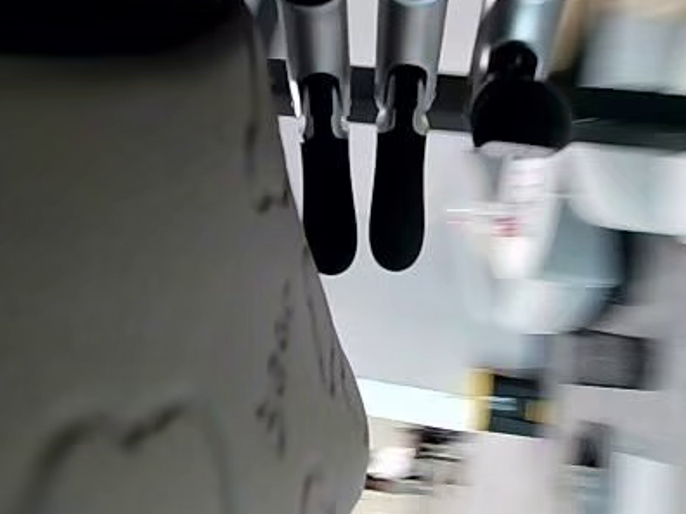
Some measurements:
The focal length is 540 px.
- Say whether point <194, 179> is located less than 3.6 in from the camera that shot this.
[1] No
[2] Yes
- [2] Yes
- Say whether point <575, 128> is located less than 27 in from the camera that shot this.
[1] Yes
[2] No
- [1] Yes
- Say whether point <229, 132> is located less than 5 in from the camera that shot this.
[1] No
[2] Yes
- [2] Yes
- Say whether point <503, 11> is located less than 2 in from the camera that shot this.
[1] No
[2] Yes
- [1] No
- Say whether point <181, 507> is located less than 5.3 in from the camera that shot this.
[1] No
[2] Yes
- [2] Yes
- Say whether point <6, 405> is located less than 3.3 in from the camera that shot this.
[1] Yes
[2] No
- [1] Yes
